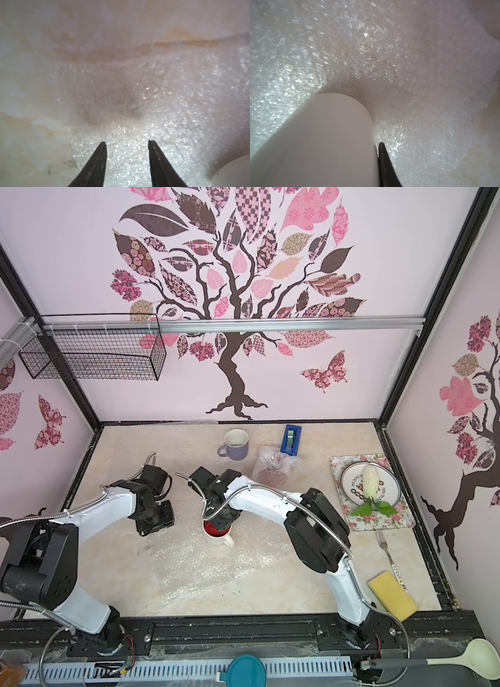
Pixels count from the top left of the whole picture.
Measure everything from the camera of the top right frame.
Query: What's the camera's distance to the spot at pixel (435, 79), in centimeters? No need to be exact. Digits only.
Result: 14
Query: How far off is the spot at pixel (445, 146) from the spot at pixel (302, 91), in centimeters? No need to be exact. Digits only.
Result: 21
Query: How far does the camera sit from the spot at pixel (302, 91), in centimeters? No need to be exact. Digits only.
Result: 12
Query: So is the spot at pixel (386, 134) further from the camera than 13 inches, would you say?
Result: No.
